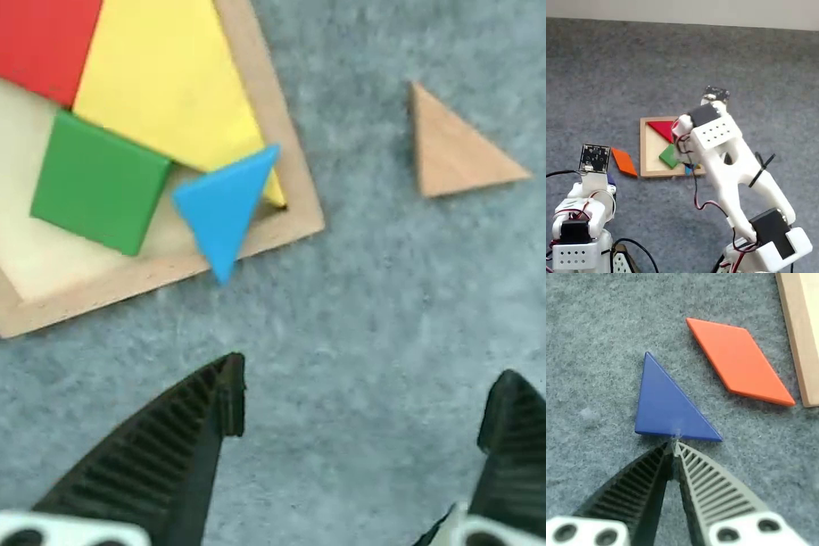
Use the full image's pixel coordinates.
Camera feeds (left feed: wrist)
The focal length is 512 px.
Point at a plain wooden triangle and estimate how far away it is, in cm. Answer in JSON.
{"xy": [455, 149], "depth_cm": 15.3}
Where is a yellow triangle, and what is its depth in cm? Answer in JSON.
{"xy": [166, 80], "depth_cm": 14.4}
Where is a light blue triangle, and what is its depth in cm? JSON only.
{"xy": [223, 205], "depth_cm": 15.3}
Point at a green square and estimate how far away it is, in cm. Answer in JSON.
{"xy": [99, 181], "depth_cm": 15.6}
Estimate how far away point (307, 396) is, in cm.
20.3
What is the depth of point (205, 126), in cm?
15.0
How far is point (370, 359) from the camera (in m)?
0.196
